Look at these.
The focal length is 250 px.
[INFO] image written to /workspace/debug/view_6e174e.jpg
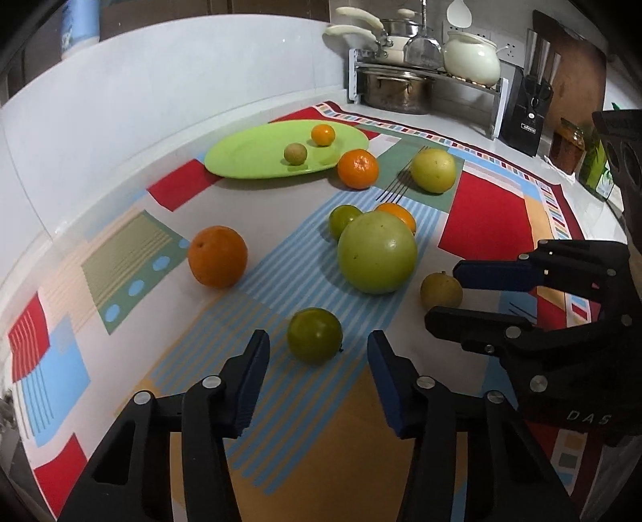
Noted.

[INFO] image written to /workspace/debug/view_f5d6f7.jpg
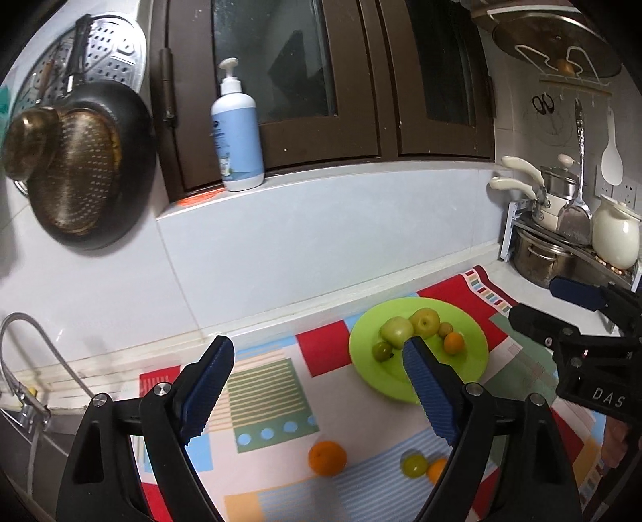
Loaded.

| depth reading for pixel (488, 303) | 40.6 cm. |
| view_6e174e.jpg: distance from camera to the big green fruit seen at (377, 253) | 12.5 cm. |
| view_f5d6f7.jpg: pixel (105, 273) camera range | 25.8 cm. |
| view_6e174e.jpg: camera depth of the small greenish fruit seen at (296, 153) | 25.5 cm. |
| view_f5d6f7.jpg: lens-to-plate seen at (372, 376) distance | 30.1 cm. |
